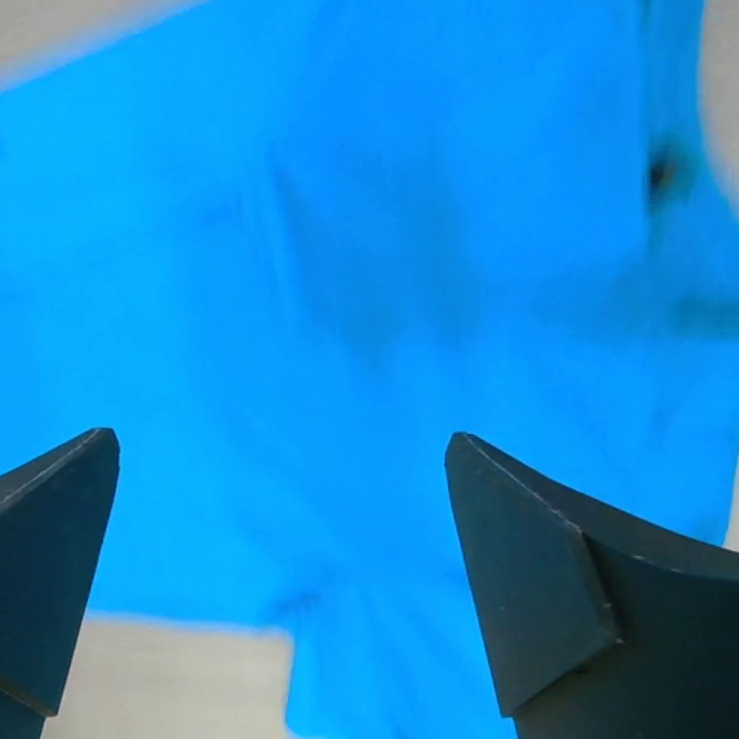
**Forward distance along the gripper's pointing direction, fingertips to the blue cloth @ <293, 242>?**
Roughly 16.6 cm ahead of the tips.

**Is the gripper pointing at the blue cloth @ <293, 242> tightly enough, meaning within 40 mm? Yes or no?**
No

